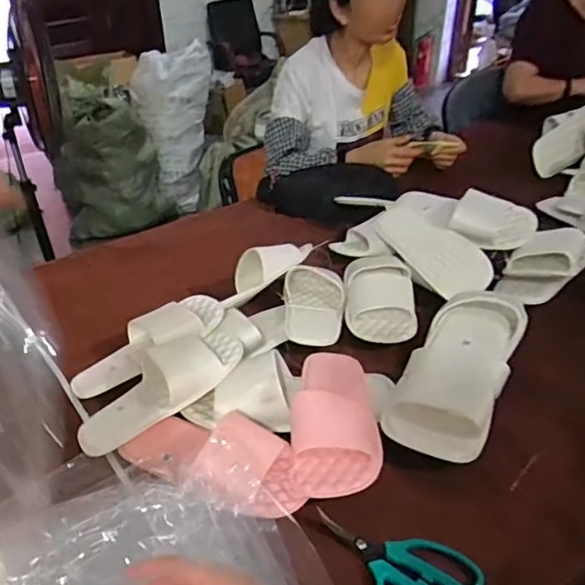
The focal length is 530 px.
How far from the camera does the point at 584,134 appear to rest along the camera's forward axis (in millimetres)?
1372

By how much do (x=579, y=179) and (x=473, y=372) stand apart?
72.4cm

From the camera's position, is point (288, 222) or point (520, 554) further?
point (288, 222)

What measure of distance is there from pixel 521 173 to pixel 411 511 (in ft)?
3.246

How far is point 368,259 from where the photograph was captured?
0.954 m

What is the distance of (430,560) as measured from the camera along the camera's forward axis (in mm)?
476

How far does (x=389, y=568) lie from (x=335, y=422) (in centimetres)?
16.1

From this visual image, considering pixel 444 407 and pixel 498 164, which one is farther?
pixel 498 164

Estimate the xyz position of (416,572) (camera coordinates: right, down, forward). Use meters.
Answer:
(0.111, 0.252, 0.462)

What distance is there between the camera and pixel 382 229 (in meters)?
0.975

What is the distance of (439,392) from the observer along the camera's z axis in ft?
2.087

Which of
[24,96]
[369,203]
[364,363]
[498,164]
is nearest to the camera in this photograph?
[364,363]

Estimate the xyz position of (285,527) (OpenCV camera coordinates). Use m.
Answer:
(-0.006, 0.222, 0.476)

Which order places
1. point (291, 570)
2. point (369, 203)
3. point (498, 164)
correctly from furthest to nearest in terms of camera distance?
point (498, 164)
point (369, 203)
point (291, 570)

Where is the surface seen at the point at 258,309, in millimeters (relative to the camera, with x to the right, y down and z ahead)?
(-56, 29, 826)

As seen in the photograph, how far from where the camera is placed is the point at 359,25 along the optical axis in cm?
135.3

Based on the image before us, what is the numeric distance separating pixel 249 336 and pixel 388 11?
3.048ft

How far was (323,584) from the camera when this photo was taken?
44.0 centimetres

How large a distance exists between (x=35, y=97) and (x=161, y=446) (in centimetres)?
174.0

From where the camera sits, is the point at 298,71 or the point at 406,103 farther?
the point at 406,103

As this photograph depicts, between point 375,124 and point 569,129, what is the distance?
436mm

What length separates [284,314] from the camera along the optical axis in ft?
2.663

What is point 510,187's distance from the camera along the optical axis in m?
1.332
